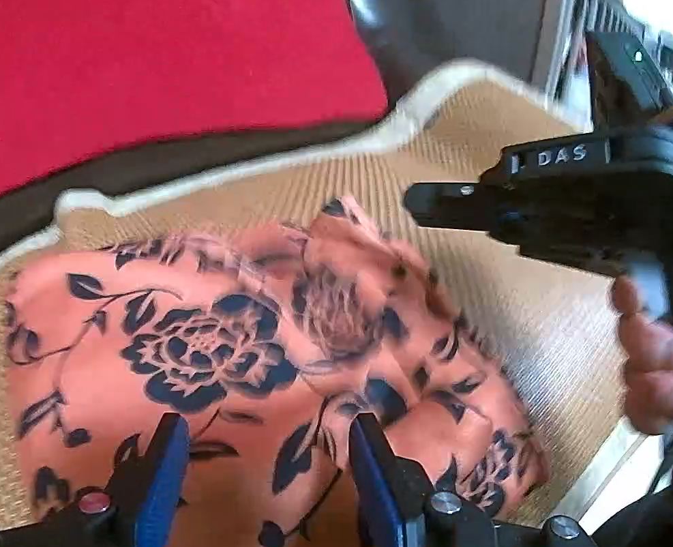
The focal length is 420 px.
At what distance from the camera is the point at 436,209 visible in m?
0.231

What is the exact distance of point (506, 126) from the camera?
1.884ft

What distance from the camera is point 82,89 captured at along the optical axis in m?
0.398

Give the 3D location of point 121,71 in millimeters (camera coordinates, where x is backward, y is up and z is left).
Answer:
(-422, 256, 250)

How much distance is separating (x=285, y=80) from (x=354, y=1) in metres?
0.308

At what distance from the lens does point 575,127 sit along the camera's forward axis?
548 mm

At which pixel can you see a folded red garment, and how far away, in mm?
(61, 72), 380 mm

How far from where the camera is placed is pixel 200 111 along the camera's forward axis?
0.486m

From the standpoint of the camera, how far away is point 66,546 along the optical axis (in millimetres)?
51

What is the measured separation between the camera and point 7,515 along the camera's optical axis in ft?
0.513

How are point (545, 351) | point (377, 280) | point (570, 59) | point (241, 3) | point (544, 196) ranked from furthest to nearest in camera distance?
point (570, 59) > point (241, 3) > point (545, 351) > point (377, 280) > point (544, 196)

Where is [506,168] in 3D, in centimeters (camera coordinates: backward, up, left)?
(-16.5, 4.5, -7.4)

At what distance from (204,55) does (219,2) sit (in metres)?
0.096

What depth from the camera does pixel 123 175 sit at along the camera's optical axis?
44.6cm

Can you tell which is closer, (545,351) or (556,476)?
(556,476)

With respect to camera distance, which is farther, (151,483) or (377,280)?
(377,280)

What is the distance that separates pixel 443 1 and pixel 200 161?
733 mm

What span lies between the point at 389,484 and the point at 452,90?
0.661 meters

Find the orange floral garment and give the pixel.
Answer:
(198, 338)
